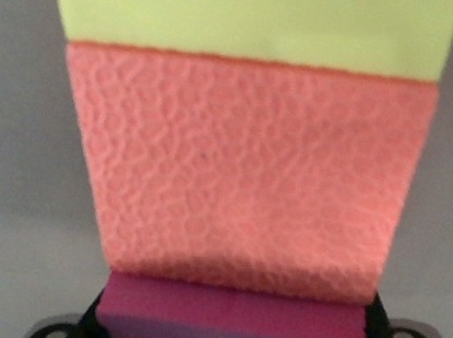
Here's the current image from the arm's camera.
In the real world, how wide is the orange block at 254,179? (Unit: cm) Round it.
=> 6 centimeters
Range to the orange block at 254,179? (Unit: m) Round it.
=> 0.10 meters
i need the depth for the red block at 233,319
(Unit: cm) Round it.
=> 11 centimeters
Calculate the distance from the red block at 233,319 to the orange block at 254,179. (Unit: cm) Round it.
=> 3 centimeters
